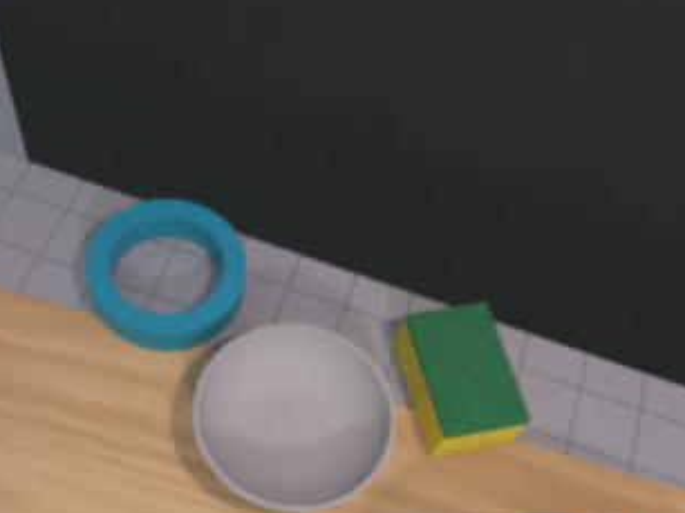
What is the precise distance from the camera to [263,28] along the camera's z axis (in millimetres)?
859

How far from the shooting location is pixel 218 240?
22.48 inches

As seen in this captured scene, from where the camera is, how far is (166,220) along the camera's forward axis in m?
0.579

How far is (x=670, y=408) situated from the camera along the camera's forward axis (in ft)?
1.916

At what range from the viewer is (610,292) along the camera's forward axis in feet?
3.344

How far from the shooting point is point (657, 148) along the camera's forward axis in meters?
0.838
